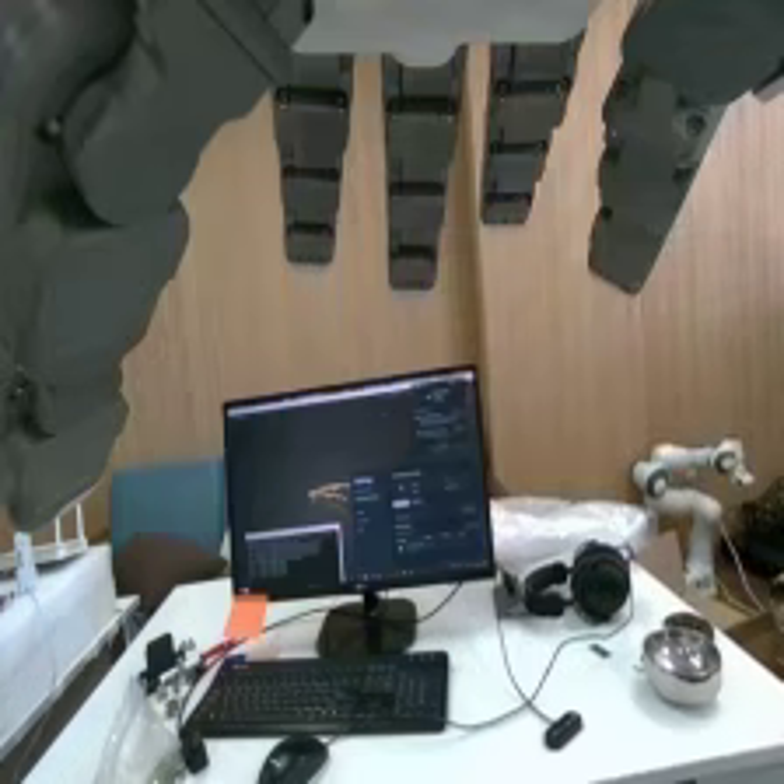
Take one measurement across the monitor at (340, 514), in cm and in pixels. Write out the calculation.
Physical span ≈ 53.6 cm
Edges: (228, 524), (486, 502)
Span in the image = √((486 − 228)² + (524 − 502)²) = 259 px
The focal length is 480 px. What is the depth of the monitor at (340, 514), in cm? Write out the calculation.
Distance = focal length × physical span / span in the image = 480 × 53.6 / 259 = 99.3 cm
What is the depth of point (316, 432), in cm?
100.2
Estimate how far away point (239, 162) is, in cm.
266.9
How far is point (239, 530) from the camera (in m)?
1.00
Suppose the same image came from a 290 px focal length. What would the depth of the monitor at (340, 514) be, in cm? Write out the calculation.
Distance = focal length × physical span / span in the image = 290 × 53.6 / 259 = 60.0 cm
